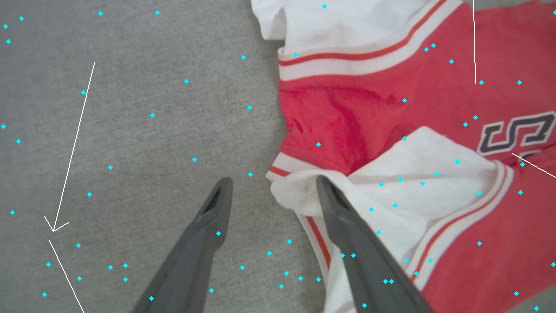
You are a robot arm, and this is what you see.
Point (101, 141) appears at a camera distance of 6.7 inches.
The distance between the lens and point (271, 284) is 6.0 inches.
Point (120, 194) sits 6.4 inches from the camera.
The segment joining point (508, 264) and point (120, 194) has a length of 11.8 inches.
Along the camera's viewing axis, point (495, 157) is 6.6 inches out.
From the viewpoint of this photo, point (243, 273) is 6.0 inches away.
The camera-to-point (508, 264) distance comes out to 6.0 inches.
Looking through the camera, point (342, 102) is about 6.4 inches away.
